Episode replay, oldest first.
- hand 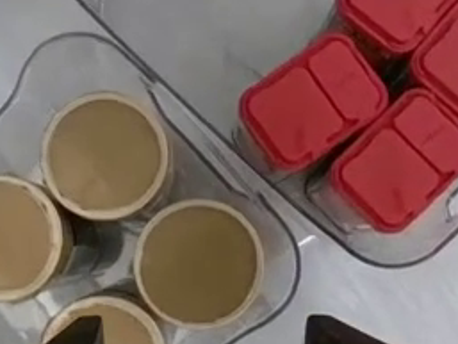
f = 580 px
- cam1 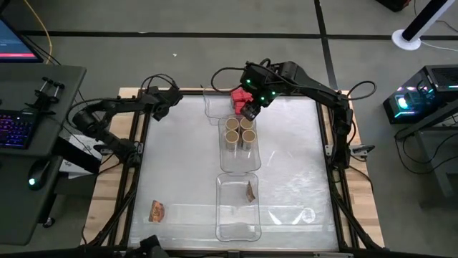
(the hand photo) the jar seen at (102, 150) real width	5.9 centimetres
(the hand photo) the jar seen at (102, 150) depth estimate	26.3 centimetres
